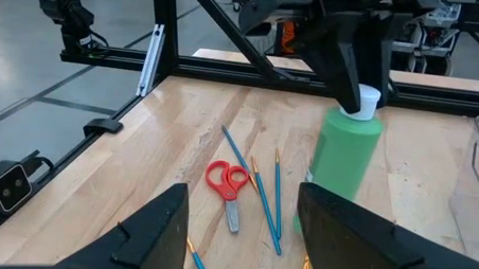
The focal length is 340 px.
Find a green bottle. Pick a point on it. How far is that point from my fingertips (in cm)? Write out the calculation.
Where the fingertips would meet: pixel (242, 195), depth ~ 10.9 cm
Green bottle: pixel (350, 130), depth ~ 28.0 cm
Forward = object depth - fingertip depth = 28.0 - 10.9 = 17.1 cm
Right of the fingertips ~ 10.5 cm
Down from the fingertips ~ -2.4 cm
Total distance = sqrt(forward**2 + right**2 + down**2) = sqrt(17.1**2 + 10.5**2 + (-2.4)**2) = 20.2 cm
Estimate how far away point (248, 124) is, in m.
0.571
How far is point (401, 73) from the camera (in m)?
0.736
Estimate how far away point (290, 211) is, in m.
0.402
